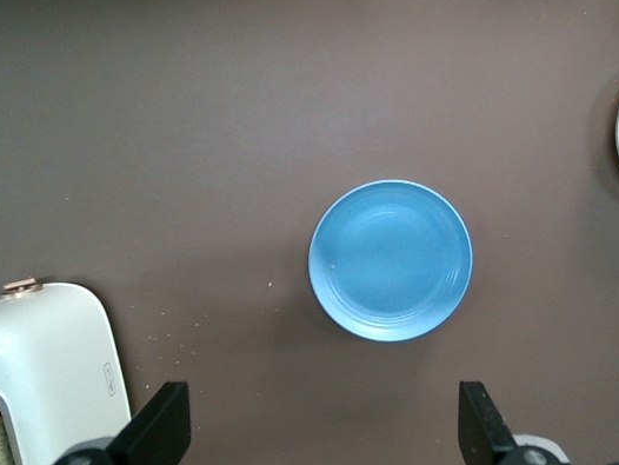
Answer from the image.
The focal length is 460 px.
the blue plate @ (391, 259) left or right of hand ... right
